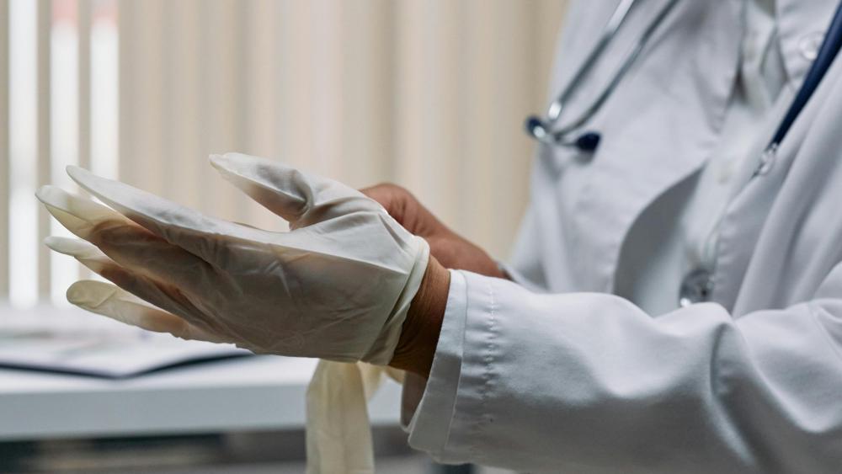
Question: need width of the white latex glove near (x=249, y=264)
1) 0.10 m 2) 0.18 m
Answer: 1

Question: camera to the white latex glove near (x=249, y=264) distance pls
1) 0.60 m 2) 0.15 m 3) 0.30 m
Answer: 1

